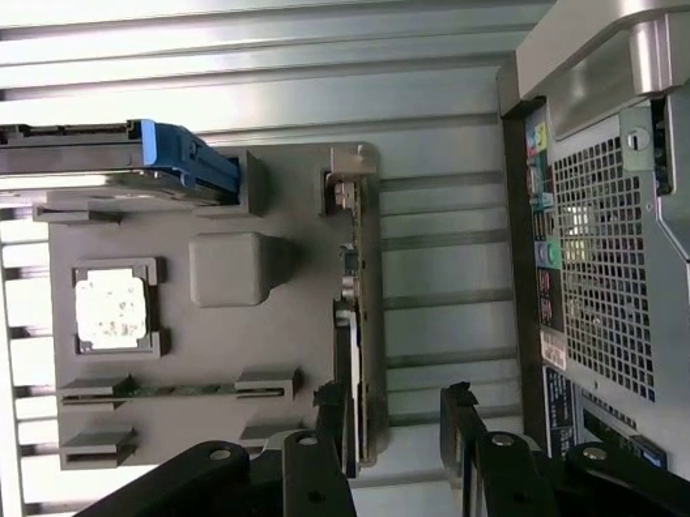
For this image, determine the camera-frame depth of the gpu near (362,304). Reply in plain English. It's about 26.6 cm away.
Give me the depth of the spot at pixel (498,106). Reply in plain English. That's 33.2 cm.
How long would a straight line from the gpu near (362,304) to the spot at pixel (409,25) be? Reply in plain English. Approximately 19.7 cm.
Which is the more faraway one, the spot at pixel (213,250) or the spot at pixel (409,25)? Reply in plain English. I'd go with the spot at pixel (409,25).
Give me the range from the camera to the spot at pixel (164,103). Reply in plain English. Roughly 34.7 cm from the viewpoint.
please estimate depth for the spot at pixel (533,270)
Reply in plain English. It's 32.3 cm away.
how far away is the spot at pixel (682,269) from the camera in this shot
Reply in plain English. I'd say 17.6 cm.
